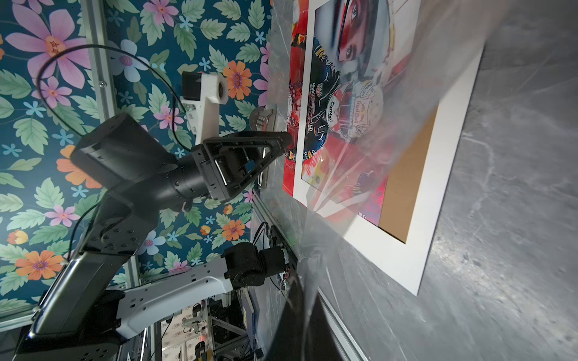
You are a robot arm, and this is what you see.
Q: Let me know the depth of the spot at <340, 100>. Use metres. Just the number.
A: 0.33
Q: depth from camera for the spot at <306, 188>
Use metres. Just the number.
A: 0.43
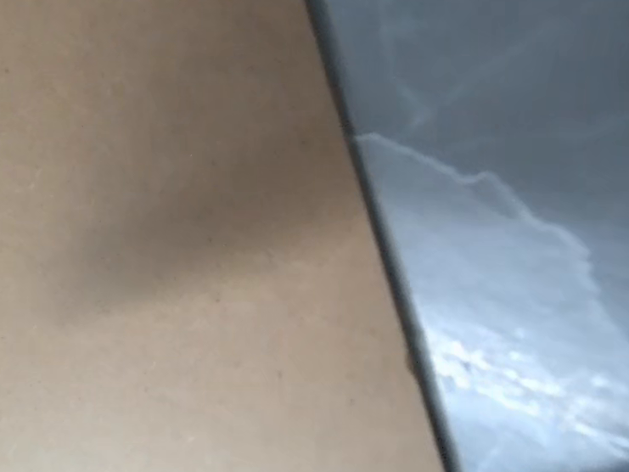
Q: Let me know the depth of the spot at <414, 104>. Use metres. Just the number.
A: 0.08
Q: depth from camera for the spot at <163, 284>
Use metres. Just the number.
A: 0.11
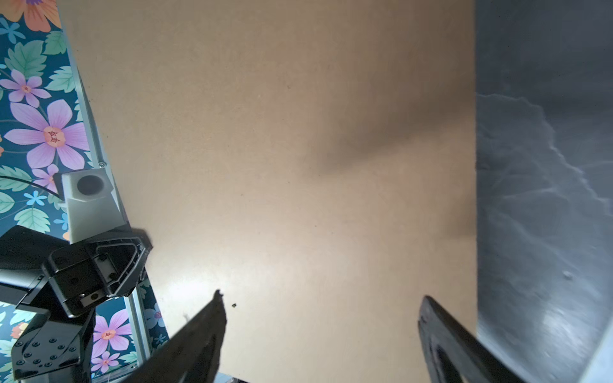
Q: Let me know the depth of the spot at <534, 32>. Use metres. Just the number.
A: 0.14
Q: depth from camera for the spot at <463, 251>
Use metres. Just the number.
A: 0.11
